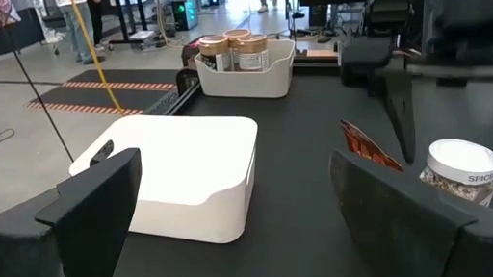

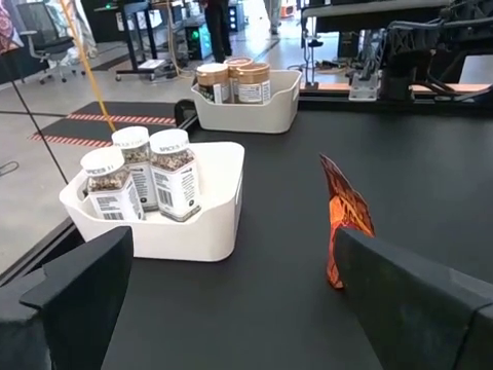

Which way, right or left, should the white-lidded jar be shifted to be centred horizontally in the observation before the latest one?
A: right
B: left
B
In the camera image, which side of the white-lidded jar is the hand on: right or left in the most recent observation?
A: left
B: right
B
